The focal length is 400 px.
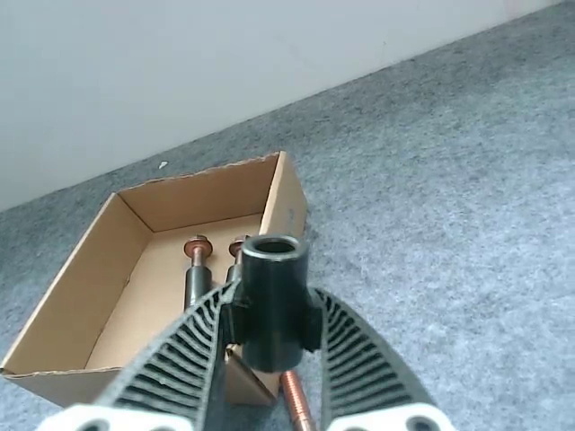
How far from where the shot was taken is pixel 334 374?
85mm

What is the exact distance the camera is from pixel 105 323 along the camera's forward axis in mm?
298

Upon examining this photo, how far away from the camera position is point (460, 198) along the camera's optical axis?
0.267m

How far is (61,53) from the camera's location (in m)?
0.402

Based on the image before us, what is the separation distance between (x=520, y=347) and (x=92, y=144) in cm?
46.5

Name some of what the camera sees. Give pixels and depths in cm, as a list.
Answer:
- black sleeve [271,301]: 10.3 cm

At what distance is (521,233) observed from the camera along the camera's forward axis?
0.233 meters

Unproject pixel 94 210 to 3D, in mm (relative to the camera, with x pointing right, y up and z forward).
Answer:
(-217, 6, 436)

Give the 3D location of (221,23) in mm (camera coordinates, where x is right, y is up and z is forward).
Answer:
(-74, 187, 396)

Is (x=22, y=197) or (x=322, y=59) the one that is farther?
(x=22, y=197)

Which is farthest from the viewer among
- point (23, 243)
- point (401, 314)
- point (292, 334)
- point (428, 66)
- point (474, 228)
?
point (23, 243)

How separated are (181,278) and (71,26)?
274 mm

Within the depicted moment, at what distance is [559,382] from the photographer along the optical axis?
174mm

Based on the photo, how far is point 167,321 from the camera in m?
0.279

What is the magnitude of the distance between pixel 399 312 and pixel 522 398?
0.069 meters

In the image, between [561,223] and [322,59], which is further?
[322,59]

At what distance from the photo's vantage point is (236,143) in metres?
0.431

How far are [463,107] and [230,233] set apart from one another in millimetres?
218
